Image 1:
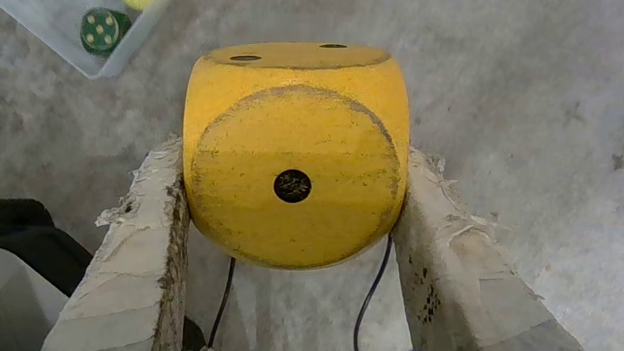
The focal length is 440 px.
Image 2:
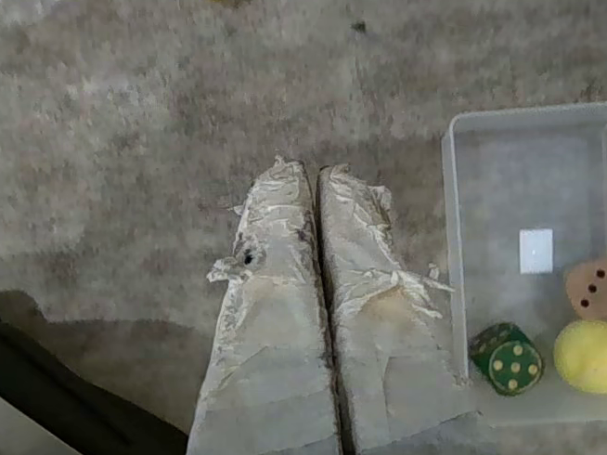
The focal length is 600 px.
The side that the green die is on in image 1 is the left.
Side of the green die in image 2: right.
